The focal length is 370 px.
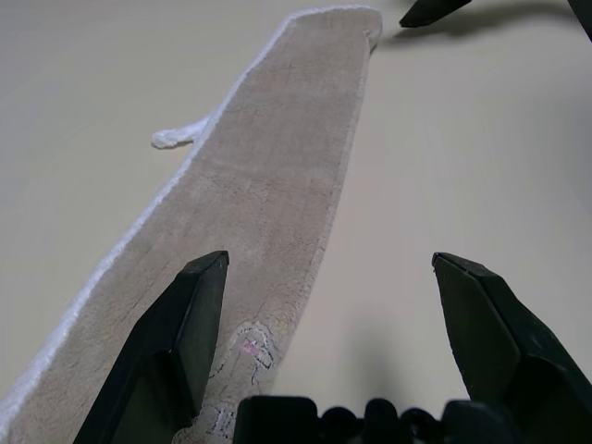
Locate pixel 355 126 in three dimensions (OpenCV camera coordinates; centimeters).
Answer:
(4.0, -6.8, 24.8)

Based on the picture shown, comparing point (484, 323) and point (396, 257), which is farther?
point (396, 257)

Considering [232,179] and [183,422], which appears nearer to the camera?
[183,422]

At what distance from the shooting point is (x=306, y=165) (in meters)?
0.223

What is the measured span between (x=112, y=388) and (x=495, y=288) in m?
0.088

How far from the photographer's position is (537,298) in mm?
169

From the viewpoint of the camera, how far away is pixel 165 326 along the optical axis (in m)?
0.079

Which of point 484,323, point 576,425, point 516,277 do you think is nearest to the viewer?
point 576,425

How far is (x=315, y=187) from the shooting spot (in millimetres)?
213

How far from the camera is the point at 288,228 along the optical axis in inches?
7.74

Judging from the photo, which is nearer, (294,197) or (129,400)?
(129,400)

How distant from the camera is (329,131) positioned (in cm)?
24.1

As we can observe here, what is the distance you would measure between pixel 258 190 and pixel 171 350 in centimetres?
14.7

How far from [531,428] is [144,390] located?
0.078 metres

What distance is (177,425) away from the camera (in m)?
0.082

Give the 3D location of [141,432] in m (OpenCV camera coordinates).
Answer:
(-0.030, 0.039, 0.067)

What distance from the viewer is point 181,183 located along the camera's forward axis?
0.715 ft

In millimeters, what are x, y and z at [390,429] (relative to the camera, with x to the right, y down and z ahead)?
(15, 33, 58)

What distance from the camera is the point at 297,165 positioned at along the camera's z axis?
22.3cm

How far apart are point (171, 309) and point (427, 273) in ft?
0.445

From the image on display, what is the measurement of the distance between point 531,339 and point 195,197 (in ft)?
0.589

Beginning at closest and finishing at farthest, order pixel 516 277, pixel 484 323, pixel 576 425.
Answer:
pixel 576 425 → pixel 484 323 → pixel 516 277

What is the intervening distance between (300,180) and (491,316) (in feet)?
0.482
